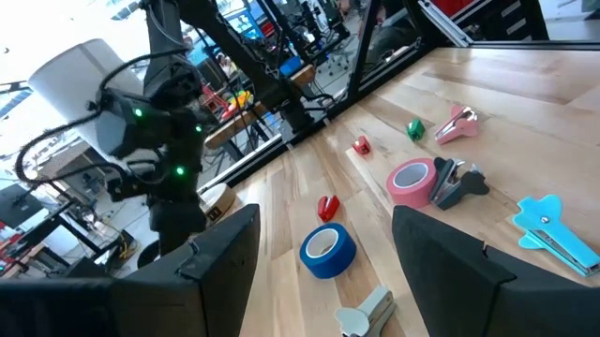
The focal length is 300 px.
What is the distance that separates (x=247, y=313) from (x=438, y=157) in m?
0.291

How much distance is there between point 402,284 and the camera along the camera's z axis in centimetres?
27.5

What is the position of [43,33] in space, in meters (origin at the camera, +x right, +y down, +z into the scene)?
(-3.088, -1.656, 3.587)

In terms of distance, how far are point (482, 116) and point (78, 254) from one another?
469.9 centimetres

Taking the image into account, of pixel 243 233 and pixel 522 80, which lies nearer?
pixel 243 233

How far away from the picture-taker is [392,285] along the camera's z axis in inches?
11.04

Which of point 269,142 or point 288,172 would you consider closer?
point 288,172

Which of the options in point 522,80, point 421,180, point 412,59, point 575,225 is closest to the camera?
point 575,225

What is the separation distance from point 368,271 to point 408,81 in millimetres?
481

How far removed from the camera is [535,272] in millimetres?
62

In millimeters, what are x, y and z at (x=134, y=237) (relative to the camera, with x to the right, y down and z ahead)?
(-2106, 825, 3785)

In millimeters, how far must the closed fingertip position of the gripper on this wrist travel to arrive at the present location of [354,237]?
265

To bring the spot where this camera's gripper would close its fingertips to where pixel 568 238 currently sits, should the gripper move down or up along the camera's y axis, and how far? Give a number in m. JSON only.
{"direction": "down", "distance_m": 0.026}

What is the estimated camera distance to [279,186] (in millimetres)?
618

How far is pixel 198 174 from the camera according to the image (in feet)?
1.379

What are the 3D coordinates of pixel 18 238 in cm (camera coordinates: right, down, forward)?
(-303.4, 71.2, 321.0)

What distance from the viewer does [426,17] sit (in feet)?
2.262

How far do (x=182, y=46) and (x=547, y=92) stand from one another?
492 millimetres

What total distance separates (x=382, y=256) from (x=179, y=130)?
29.0 cm

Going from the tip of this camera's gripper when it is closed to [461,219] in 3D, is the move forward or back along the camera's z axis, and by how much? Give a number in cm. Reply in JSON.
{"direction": "forward", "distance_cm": 18.2}

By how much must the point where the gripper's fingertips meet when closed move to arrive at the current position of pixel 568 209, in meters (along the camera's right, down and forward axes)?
(0.202, 0.011, 0.130)

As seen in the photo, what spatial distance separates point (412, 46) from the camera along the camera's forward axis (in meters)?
0.747

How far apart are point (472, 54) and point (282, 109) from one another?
1.359 ft

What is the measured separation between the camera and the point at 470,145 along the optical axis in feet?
1.211

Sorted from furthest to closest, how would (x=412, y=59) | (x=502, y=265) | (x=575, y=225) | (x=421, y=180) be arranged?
(x=412, y=59)
(x=421, y=180)
(x=575, y=225)
(x=502, y=265)

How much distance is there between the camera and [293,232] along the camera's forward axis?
451 millimetres

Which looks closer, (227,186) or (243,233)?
(243,233)
